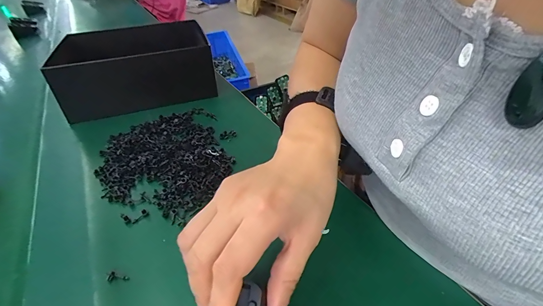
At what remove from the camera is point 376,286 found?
0.243 meters

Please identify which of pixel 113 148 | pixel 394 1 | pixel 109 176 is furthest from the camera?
pixel 113 148

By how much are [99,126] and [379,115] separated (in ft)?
1.354

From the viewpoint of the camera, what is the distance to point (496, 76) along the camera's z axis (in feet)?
0.464

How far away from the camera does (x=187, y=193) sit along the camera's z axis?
0.314 meters

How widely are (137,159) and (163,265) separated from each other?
146 millimetres

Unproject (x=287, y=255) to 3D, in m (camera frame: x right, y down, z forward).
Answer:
(0.010, 0.067, 0.193)

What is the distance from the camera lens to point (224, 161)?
1.155 ft

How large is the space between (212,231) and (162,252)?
0.111m

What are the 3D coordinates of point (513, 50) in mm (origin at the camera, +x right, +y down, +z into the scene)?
(109, -46, 133)

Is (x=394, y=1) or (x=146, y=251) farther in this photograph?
(x=146, y=251)

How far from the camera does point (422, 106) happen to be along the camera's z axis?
0.168m

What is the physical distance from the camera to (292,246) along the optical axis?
19.3 cm

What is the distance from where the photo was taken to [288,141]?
24.7cm

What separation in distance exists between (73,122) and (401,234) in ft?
1.508

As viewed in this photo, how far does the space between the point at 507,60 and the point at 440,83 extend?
2.9 centimetres

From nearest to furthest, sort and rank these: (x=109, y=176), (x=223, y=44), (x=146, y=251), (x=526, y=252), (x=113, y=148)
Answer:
1. (x=526, y=252)
2. (x=146, y=251)
3. (x=109, y=176)
4. (x=113, y=148)
5. (x=223, y=44)

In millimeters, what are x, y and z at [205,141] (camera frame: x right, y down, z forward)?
(-86, -14, 386)

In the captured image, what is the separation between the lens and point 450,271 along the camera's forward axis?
9.07 inches

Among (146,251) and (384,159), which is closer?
(384,159)

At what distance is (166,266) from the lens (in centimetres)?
25.8

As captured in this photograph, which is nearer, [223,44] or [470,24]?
[470,24]

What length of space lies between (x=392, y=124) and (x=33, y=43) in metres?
1.012
